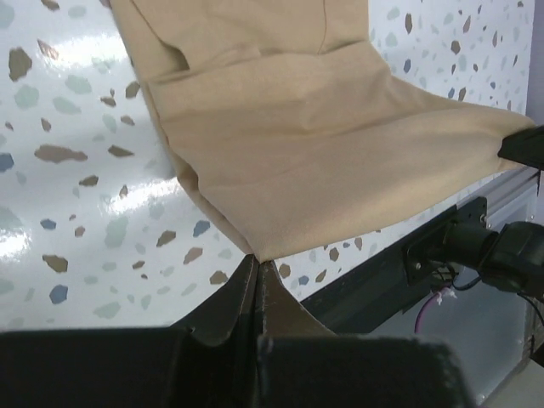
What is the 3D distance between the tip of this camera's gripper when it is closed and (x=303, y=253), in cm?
23.3

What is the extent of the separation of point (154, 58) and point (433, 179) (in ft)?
0.71

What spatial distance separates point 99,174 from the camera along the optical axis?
24.9 cm

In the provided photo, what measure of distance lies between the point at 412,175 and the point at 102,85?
0.726 ft

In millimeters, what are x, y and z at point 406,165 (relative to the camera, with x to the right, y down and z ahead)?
(80, -26, 204)

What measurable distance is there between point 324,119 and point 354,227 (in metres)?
0.16

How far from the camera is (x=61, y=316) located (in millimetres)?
259

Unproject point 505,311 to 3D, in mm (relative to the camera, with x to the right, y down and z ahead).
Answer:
(495, 227, 711)

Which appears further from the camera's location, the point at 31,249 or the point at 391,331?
the point at 391,331

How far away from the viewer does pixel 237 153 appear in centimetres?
26.5

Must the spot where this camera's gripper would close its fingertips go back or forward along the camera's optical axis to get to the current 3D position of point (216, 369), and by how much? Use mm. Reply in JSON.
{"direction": "back", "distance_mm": 102}

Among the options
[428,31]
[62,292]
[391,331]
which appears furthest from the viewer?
[391,331]

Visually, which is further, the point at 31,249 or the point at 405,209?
the point at 31,249

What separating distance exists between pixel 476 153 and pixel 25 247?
324mm

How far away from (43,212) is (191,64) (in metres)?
0.15

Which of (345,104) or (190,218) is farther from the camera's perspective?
(345,104)

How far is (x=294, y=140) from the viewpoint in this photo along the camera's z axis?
29.5 cm

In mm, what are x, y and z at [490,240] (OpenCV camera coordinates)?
(292, 46, 450)

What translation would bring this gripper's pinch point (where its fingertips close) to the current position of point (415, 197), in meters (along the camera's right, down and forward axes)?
(0.089, -0.030, 0.045)

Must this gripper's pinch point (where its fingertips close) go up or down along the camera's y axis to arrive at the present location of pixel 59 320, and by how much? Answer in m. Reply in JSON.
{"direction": "down", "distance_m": 0.066}

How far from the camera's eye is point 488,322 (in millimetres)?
675

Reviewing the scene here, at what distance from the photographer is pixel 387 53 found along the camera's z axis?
14.60 inches

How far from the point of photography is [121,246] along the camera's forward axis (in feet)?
0.89

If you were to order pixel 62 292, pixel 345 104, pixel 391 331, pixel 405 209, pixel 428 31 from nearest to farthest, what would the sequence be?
pixel 405 209
pixel 62 292
pixel 345 104
pixel 428 31
pixel 391 331

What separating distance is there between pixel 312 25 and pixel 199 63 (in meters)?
0.12

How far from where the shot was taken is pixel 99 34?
22.8cm

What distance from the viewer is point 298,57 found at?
0.29 metres
